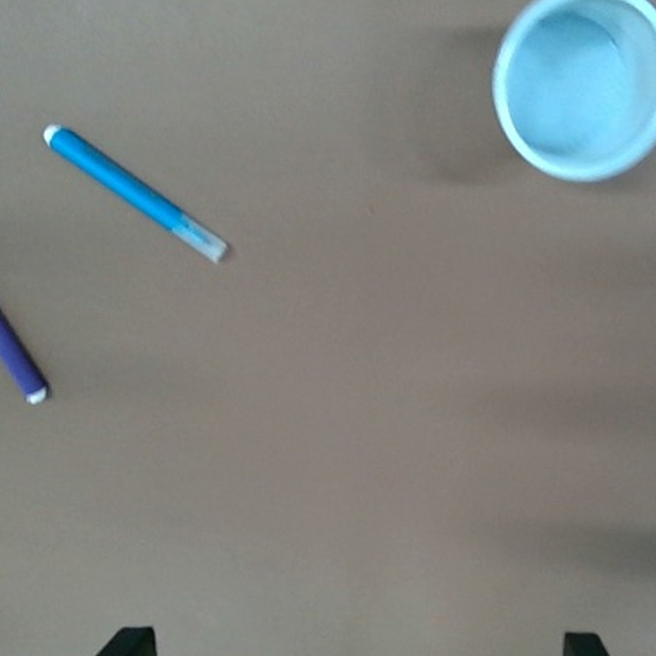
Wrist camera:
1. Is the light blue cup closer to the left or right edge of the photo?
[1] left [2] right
[2]
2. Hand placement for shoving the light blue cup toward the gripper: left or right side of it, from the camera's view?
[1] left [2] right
[2]
